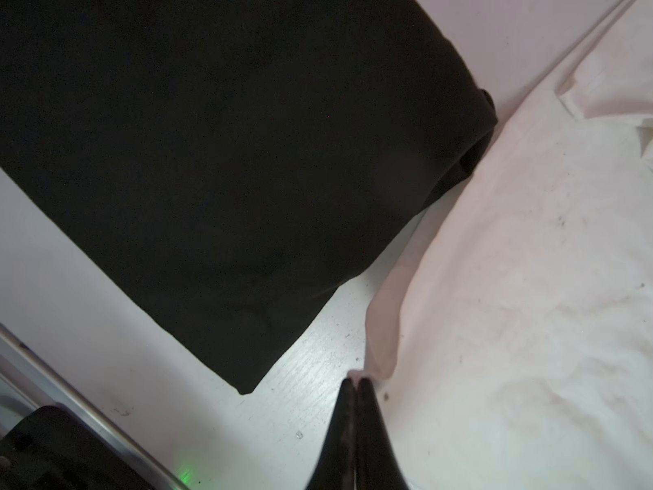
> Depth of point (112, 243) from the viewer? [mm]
Approximately 153 millimetres.
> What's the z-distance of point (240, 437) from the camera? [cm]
Somewhere near 18.8 centimetres.
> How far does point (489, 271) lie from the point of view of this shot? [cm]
Point (489, 271) sits about 17.6 centimetres away.
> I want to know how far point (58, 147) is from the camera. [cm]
14.5 centimetres from the camera.
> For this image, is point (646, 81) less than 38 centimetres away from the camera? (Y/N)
Y
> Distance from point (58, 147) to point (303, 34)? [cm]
Approximately 12.8 centimetres.
